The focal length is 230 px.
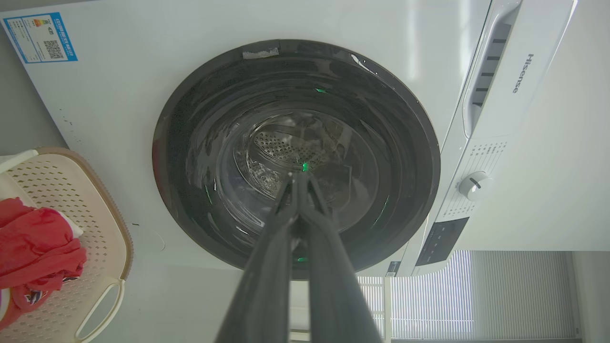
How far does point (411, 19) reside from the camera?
30.1 centimetres

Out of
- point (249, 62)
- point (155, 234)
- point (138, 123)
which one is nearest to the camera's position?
point (249, 62)

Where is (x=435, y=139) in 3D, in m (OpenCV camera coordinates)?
(0.208, -0.040, 0.371)

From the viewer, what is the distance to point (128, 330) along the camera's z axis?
24.02 inches

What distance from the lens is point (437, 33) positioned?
1.037ft

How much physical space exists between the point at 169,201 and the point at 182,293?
0.583 metres

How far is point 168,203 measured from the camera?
45.1cm

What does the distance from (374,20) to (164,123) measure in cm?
34.8

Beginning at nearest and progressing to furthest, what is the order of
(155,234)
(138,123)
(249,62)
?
(249,62) → (138,123) → (155,234)

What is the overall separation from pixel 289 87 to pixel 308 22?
89mm

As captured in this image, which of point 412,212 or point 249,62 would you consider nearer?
point 249,62

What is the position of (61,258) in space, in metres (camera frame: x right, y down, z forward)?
(-0.406, 0.158, 0.367)

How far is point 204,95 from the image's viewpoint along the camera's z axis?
34.8 centimetres

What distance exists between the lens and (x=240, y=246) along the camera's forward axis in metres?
0.506

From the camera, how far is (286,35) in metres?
0.321

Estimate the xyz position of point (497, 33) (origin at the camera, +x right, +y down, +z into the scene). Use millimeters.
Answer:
(275, -188, 321)

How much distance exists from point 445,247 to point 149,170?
0.702 m

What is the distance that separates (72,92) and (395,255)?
0.744 metres

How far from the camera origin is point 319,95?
0.349 metres

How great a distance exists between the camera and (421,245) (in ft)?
1.842

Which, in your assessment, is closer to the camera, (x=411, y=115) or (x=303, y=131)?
(x=411, y=115)

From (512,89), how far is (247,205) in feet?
1.742
